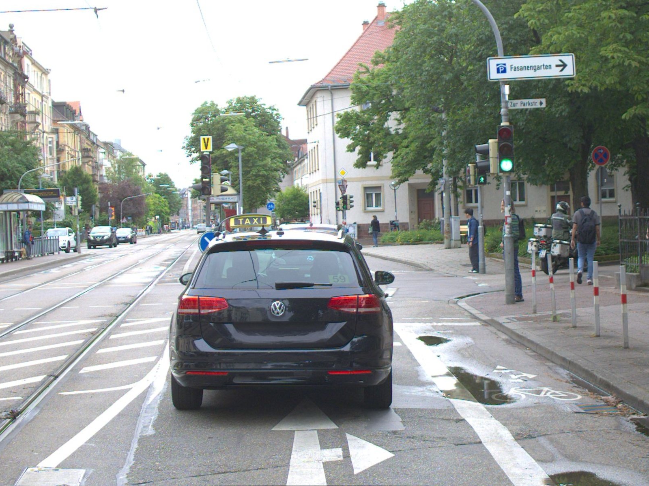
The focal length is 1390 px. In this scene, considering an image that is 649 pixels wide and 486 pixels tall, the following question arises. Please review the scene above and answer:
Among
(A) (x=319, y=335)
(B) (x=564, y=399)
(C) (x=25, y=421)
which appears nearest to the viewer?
(A) (x=319, y=335)

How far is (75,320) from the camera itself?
2235 cm

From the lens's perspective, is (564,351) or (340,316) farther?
(564,351)

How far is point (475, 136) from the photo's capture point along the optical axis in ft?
145

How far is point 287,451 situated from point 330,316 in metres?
1.07

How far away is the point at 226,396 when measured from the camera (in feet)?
33.1

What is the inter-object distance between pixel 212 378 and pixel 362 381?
42.9 inches

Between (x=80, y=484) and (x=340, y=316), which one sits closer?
(x=80, y=484)

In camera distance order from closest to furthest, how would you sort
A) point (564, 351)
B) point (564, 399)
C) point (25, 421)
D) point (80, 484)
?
point (80, 484)
point (25, 421)
point (564, 399)
point (564, 351)

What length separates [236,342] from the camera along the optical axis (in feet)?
33.1

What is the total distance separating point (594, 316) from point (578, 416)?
8.71 m

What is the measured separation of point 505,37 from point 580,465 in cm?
3327

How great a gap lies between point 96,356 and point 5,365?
46.0 inches

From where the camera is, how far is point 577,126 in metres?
41.9

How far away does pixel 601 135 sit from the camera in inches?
1762

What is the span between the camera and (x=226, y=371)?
394 inches

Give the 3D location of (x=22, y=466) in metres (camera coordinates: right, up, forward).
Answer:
(-1.90, -1.40, 8.74)

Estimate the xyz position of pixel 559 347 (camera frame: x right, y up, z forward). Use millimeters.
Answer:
(2734, -1207, 16175)

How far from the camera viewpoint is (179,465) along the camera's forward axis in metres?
9.06

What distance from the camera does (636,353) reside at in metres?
14.9

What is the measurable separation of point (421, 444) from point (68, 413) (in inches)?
122

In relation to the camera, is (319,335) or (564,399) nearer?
(319,335)

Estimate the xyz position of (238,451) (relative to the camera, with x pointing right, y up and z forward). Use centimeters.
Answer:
(-59, -143, 955)
